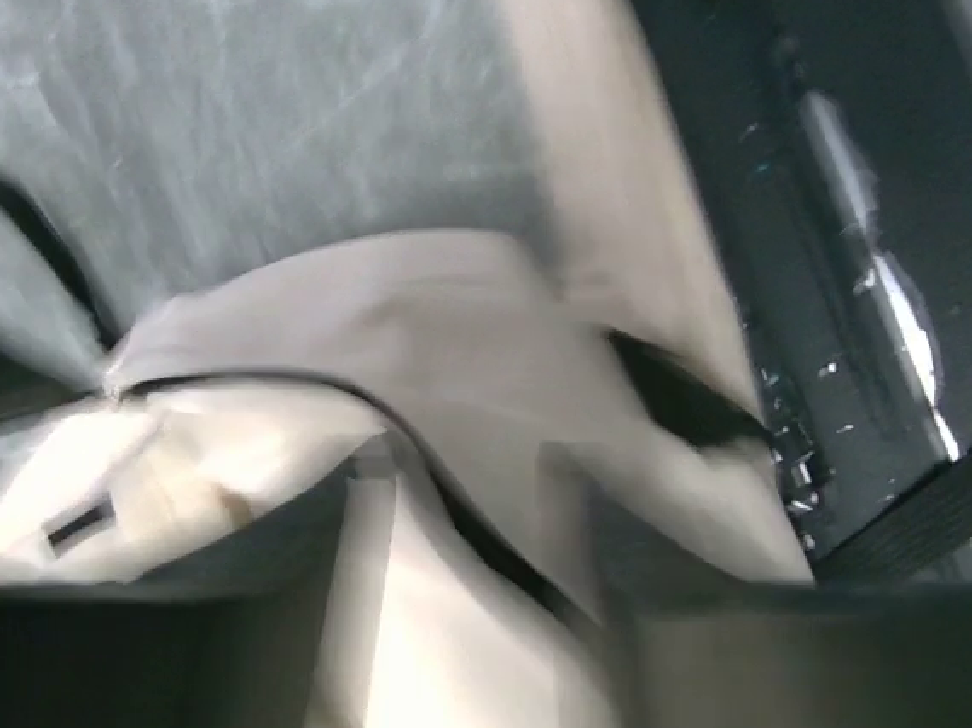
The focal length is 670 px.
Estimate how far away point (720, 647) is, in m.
0.041
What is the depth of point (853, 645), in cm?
3.2
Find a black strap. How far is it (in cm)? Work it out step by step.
Location: (969, 495)
Edges: (927, 479), (971, 537)
Size in pixels = sqrt((971 - 927)**2 + (537 - 479)**2) = 73 px
True size ~ 2.7 cm
Distance = focal length * true size / size in pixels = 670 * 2.7 / 73 = 24.8 cm
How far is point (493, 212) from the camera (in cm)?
30.8
